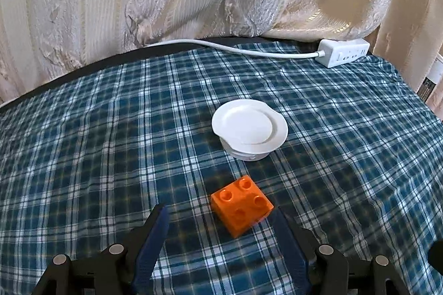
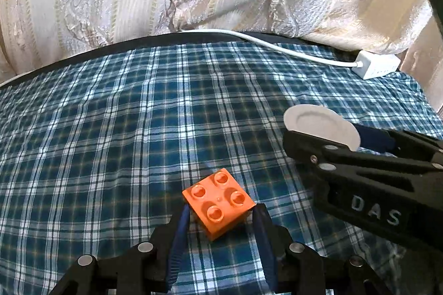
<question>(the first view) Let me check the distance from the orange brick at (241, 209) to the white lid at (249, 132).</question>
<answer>68 millimetres.</answer>
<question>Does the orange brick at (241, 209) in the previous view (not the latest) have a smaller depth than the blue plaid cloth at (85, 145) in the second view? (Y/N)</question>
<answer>Y.</answer>
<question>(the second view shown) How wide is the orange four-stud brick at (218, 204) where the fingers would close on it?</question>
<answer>31 millimetres.</answer>
